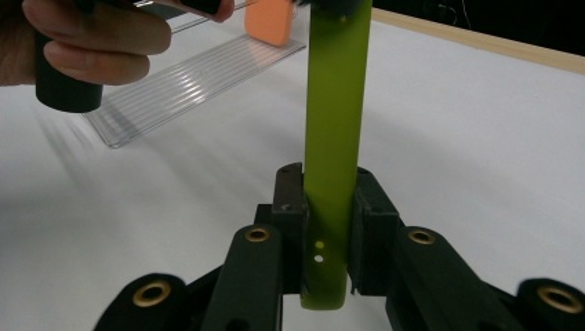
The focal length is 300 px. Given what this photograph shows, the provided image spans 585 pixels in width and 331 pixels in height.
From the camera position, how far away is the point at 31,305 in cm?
17.0

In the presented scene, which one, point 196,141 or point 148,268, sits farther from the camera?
point 196,141

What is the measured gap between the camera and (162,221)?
0.667 feet

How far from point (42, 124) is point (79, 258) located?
0.612 ft

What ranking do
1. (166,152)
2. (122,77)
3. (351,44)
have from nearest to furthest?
1. (351,44)
2. (122,77)
3. (166,152)

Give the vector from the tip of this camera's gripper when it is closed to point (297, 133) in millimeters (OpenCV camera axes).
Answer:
(-5, -34, 145)

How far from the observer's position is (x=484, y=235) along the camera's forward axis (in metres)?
0.18

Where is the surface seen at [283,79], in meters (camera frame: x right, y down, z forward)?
(-0.009, -0.093, 0.322)

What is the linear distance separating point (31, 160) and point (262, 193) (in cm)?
21.3

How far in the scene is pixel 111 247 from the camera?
0.19m

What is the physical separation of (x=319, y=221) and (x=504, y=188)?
0.18 m

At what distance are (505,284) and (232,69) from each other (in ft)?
1.03

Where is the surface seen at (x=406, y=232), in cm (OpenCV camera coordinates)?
(2.7, 1.6, 7.2)

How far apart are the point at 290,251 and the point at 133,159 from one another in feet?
0.72

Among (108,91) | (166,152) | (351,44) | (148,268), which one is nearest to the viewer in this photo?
(351,44)

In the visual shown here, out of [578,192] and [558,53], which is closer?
[578,192]

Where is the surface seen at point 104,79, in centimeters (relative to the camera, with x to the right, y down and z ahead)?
(-9.8, -4.5, 15.5)

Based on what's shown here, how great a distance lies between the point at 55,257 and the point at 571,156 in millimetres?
361

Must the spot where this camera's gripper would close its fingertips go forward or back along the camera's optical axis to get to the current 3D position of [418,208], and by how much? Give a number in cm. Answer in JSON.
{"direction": "forward", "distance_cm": 8.2}

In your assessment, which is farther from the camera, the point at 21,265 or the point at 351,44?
the point at 21,265

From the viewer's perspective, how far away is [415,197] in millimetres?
201

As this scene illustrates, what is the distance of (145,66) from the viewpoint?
165 mm

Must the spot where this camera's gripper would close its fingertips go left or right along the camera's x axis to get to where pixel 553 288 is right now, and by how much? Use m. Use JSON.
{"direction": "right", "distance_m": 0.040}

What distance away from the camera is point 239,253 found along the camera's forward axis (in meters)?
0.06

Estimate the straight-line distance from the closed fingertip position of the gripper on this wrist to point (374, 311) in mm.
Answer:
87

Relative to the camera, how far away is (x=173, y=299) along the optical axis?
2.12 inches

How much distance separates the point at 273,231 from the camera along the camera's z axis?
0.07 metres
